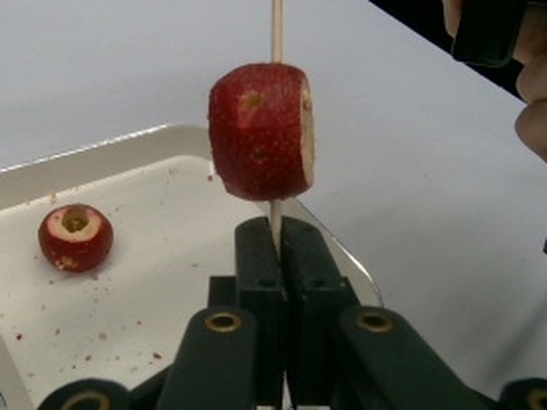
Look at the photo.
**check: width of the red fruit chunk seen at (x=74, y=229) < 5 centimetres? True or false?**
true

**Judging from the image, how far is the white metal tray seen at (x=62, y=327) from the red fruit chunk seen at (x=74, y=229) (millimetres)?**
About 40 millimetres apart.

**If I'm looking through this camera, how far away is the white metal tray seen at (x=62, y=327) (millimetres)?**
The white metal tray seen at (x=62, y=327) sits about 166 millimetres away.

